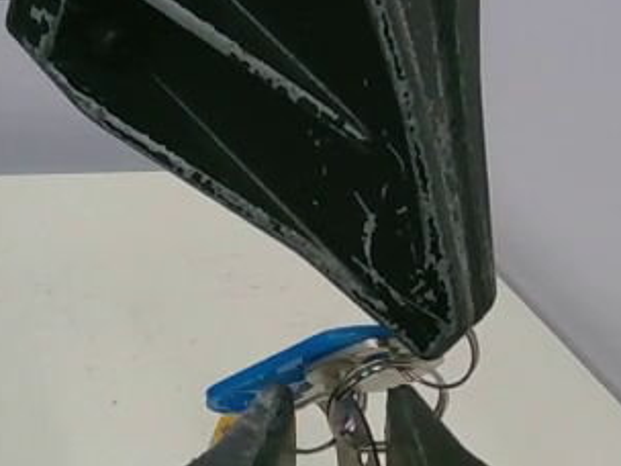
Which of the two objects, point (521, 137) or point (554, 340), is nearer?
point (554, 340)

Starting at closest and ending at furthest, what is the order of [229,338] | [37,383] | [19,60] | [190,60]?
[190,60] → [37,383] → [229,338] → [19,60]

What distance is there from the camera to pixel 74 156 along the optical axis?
0.829 m

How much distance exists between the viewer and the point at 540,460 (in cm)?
60.8

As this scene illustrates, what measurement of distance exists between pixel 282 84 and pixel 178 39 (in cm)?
2.3

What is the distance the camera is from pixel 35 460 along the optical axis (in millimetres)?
492

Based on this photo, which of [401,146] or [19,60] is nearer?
[401,146]

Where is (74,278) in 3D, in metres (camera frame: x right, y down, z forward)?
(-0.189, 0.038, 0.646)

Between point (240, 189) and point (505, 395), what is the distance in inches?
22.91

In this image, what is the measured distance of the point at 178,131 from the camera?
13.3 centimetres

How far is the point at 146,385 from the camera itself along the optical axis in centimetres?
56.9

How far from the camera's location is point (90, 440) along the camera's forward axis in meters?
0.517

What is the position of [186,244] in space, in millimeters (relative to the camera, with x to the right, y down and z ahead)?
(-111, 11, 724)

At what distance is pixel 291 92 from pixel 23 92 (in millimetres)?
708

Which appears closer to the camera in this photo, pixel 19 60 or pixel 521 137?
pixel 19 60

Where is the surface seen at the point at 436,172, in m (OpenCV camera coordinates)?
(0.018, -0.009, 0.116)

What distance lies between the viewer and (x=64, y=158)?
0.825 m

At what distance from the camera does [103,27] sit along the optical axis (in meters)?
0.131

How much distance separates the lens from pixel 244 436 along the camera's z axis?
0.367 feet

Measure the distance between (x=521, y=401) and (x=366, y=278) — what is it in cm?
57.8

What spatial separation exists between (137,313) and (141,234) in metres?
0.111

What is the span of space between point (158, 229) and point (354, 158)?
2.063 feet

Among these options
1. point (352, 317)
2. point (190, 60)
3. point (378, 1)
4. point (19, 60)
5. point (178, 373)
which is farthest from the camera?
point (19, 60)
